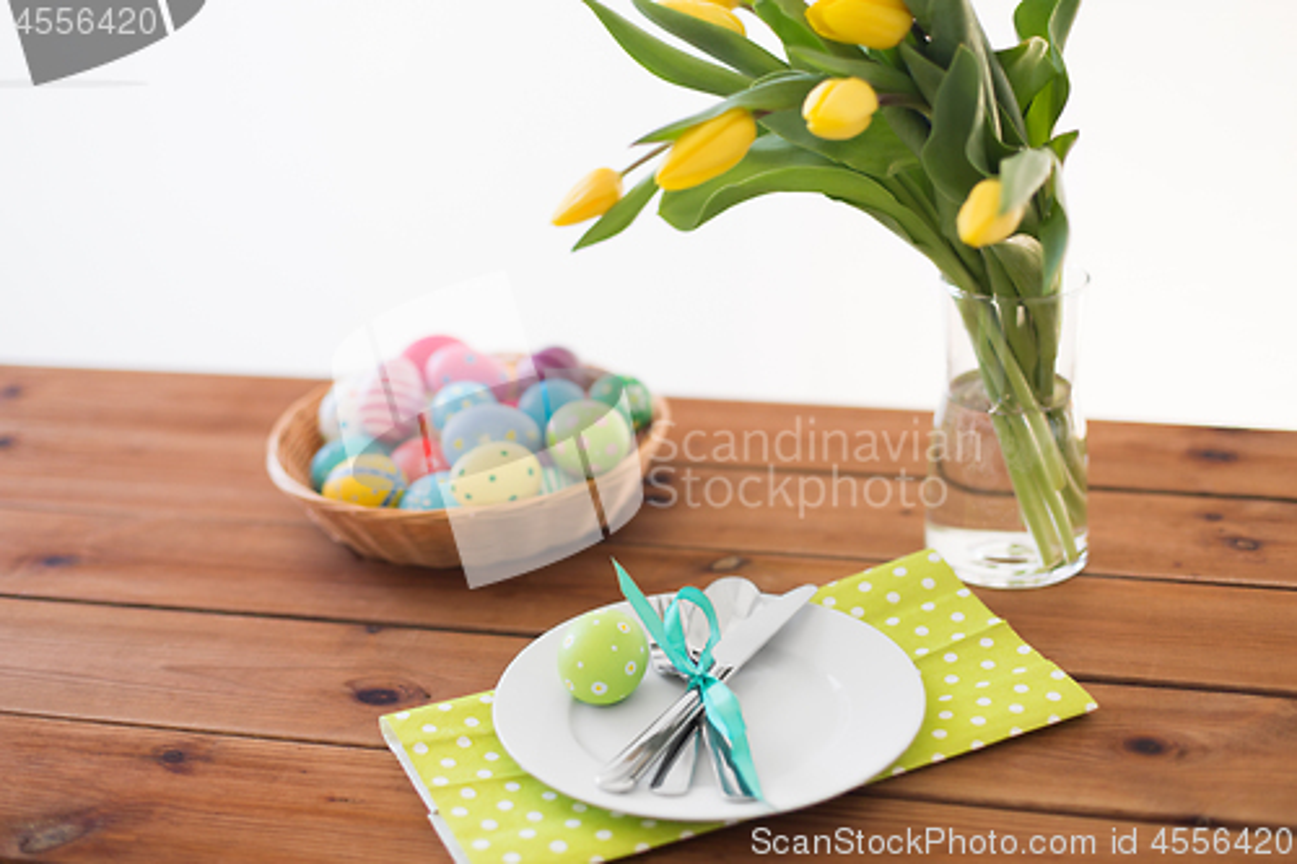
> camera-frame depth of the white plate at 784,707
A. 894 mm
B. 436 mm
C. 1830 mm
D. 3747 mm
A
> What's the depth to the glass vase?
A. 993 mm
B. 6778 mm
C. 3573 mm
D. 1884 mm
A
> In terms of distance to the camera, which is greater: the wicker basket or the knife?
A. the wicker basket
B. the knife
A
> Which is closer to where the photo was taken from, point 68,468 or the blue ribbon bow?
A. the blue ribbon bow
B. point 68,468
A
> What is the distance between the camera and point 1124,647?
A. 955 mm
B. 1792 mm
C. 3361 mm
A
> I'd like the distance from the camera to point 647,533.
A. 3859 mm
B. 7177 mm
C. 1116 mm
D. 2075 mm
C
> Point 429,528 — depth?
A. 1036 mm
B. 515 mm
A
